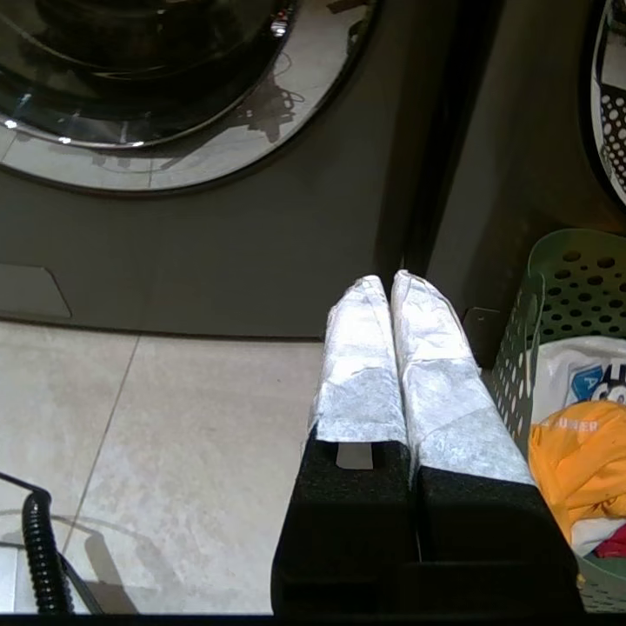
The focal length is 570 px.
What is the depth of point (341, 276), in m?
0.756
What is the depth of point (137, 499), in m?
0.713
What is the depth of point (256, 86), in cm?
53.9
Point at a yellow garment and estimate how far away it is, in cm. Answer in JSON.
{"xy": [612, 450], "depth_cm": 63.8}
